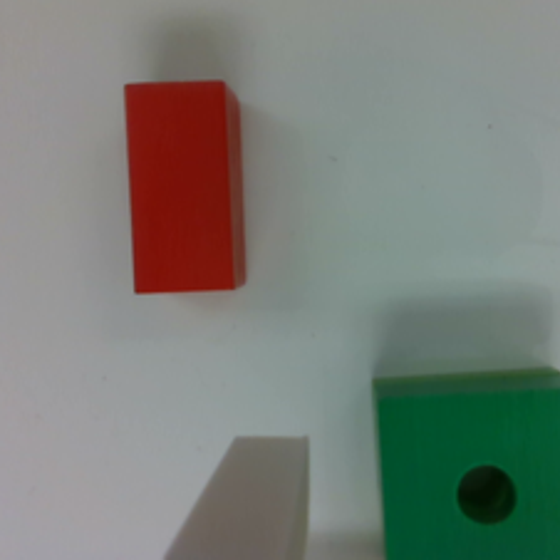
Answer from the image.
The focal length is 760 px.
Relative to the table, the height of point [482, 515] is 24 mm.
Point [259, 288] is 0 mm above the table.
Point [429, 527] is 31 mm above the table.
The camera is 245 mm above the table.
